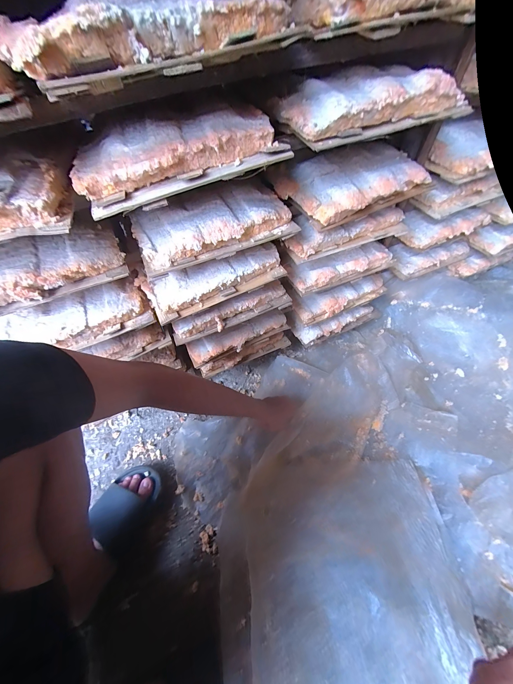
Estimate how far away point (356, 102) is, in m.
0.289
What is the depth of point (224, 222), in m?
0.343
